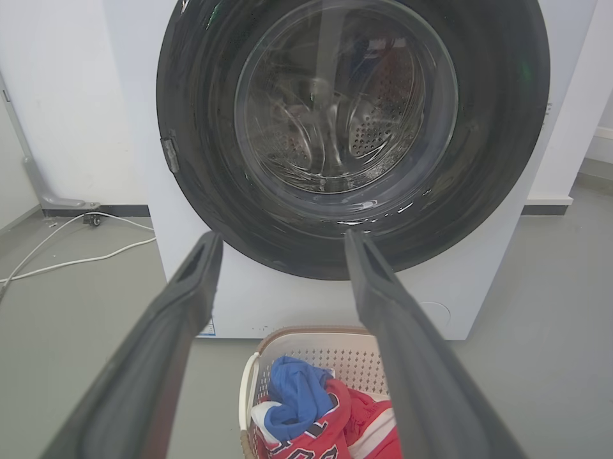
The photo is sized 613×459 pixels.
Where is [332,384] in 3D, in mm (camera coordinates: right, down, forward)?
(39, 237, 486)

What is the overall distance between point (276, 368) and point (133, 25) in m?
0.507

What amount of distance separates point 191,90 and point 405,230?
1.184ft

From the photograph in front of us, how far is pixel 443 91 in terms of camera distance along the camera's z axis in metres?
0.427

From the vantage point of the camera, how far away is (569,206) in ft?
4.155

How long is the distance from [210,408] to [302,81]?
1.905 ft

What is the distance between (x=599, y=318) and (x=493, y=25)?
804 mm

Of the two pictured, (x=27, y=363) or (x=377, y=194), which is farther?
(x=27, y=363)

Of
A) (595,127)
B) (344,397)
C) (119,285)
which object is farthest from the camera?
(595,127)

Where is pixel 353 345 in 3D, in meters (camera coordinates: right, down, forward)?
(0.081, 0.205, 0.561)

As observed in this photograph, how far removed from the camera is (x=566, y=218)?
1.182 m

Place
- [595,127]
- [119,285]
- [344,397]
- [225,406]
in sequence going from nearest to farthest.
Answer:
1. [344,397]
2. [225,406]
3. [119,285]
4. [595,127]

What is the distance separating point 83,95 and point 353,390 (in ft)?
3.682

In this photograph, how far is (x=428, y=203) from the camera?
0.476m

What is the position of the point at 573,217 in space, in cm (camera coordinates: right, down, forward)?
(99.8, -4.7, 119.8)

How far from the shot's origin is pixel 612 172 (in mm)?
1440

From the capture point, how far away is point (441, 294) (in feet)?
2.002

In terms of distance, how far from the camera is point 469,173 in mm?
444

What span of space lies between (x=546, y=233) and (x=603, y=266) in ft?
0.641

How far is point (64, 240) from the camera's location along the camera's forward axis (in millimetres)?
1028

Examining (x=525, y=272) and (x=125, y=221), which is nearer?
(x=525, y=272)

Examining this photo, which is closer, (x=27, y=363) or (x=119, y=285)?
(x=27, y=363)

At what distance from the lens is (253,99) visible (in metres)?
0.437
